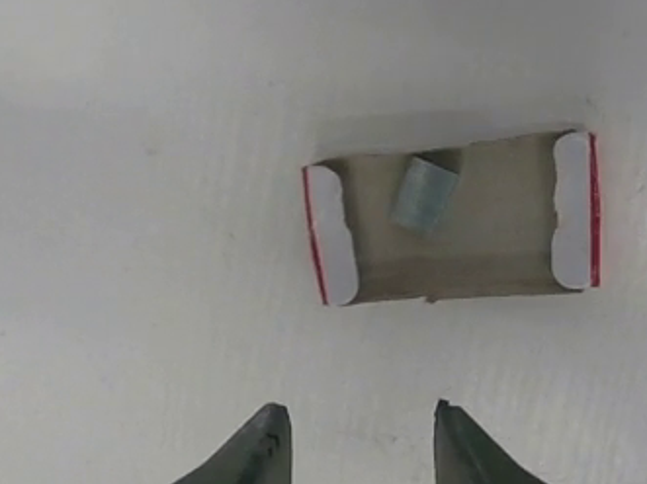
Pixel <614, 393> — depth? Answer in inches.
Its depth is about 7.7 inches.
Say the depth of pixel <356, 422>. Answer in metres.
0.219 metres from the camera.
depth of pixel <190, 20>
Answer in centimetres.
Its depth is about 21.5 centimetres.
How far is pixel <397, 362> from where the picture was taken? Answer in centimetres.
About 21.2 centimetres.
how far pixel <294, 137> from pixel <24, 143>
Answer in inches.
Roughly 3.4 inches.
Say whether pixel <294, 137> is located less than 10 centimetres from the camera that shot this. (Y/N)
N
